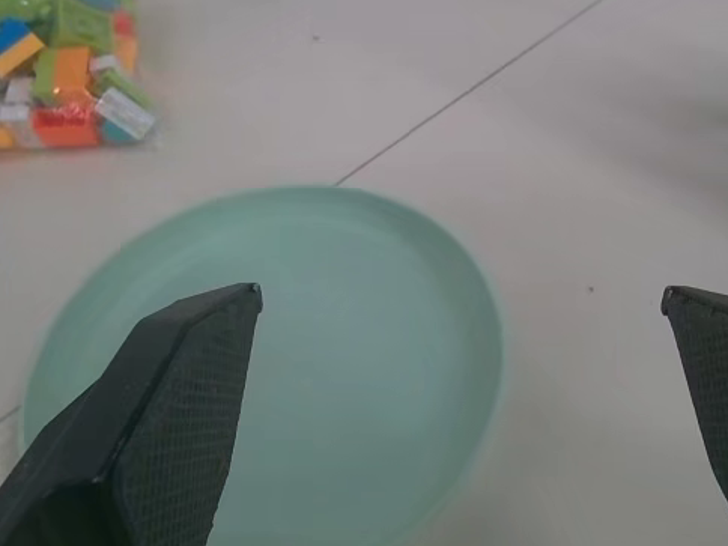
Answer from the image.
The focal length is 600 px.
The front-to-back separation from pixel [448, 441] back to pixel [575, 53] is 7.6 inches.
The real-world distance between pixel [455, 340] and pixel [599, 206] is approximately 4.7 inches.
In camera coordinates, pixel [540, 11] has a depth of 18.0 inches.
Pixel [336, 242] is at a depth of 11.6 inches.
